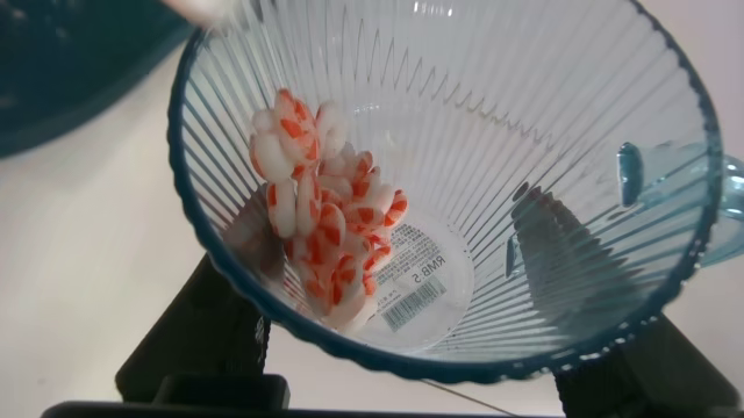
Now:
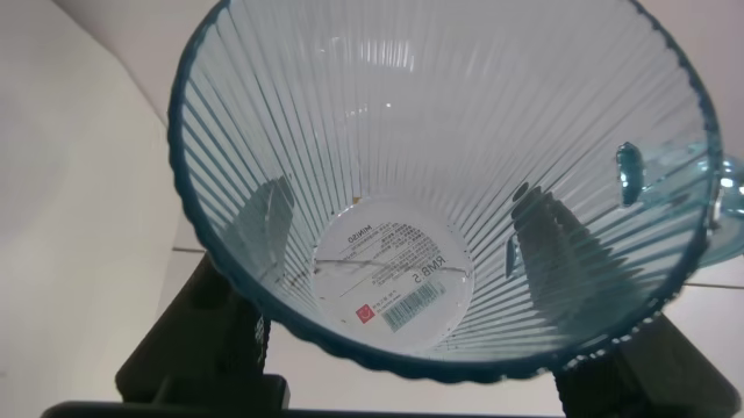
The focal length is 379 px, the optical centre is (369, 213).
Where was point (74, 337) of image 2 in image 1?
[93, 356]
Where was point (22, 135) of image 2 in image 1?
[158, 169]
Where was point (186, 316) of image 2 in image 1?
on the gripper
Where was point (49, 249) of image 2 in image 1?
[122, 268]
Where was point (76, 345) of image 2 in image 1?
[89, 365]
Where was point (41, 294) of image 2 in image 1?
[97, 308]
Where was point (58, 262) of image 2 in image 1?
[120, 282]
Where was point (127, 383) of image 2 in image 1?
on the gripper
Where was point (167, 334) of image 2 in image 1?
on the gripper
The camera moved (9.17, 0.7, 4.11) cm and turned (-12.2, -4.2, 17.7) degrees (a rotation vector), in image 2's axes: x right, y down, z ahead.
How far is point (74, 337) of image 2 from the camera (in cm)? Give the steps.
In image 1: (93, 356)
Lens distortion: small
With the camera's turn undone = (93, 356) rotated by (12.2, 4.2, -17.7) degrees = (188, 330)
Shift in x = 188 - 74 = 114 px
Pixels from centre = 188 - 369 = -181 px
Depth = (focal length × move right - pixels from centre × move ahead) / shift = (379 × 9.17 - (-181) × 4.11) / 114 = (3475.43 - (-743.91)) / 114 = 4219.34 / 114 = 37.0 cm
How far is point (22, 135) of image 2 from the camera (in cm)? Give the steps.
In image 1: (158, 169)
Lens distortion: small
With the camera's turn undone = (158, 169) rotated by (12.2, 4.2, -17.7) degrees = (172, 152)
Shift in x = 172 - 22 = 150 px
Pixels from centre = 172 - 369 = -197 px
Depth = (focal length × move right - pixels from centre × move ahead) / shift = (379 × 9.17 - (-197) × 4.11) / 150 = (3475.43 - (-809.67)) / 150 = 4285.1 / 150 = 28.6 cm
